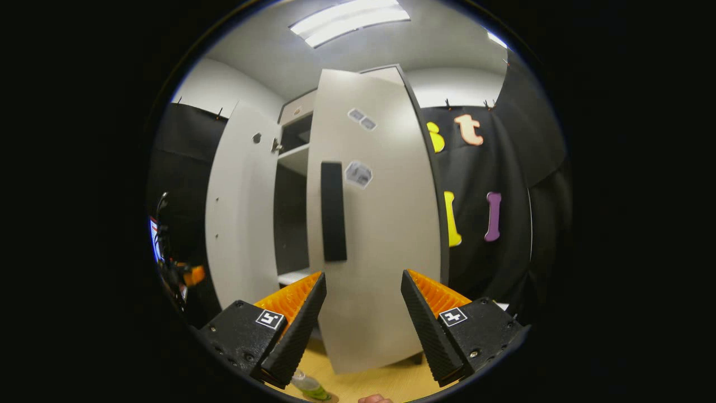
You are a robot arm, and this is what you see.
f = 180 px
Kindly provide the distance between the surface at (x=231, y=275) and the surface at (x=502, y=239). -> Measured in 3D, the distance from the surface at (x=231, y=275) to the surface at (x=502, y=239) is 122.7 cm.
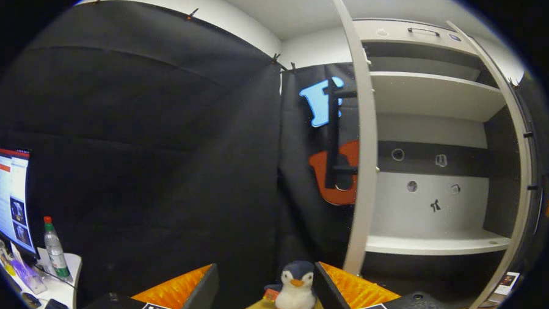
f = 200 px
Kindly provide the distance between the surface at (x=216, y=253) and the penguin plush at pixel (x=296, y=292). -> Measured in 3D, the distance from the surface at (x=216, y=253) to the penguin plush at pixel (x=296, y=292) is 41.5 cm.
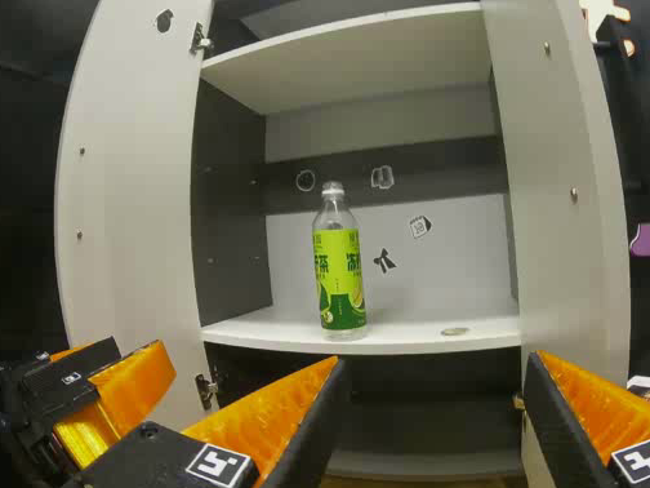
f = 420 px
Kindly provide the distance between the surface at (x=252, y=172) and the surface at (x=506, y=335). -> Measured in 3D, the distance from the surface at (x=252, y=172) to the surface at (x=506, y=335) is 63.7 cm.
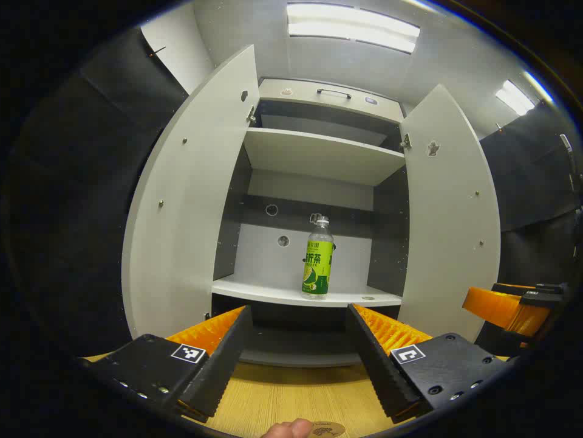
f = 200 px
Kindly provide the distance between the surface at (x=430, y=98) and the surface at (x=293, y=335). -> Measured in 3D, the distance from the surface at (x=430, y=98) to the surface at (x=293, y=335) is 88.0 cm.
